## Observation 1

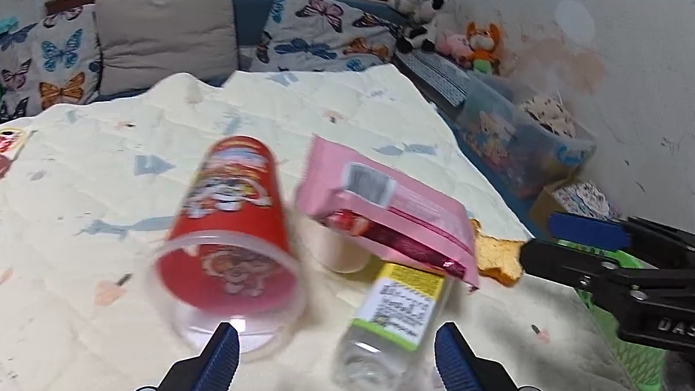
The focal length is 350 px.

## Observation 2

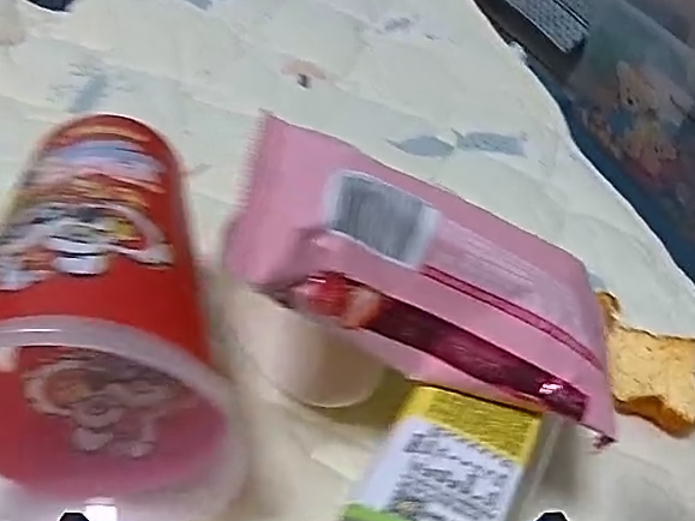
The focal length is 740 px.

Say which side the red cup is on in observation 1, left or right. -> left
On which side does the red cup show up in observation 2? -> left
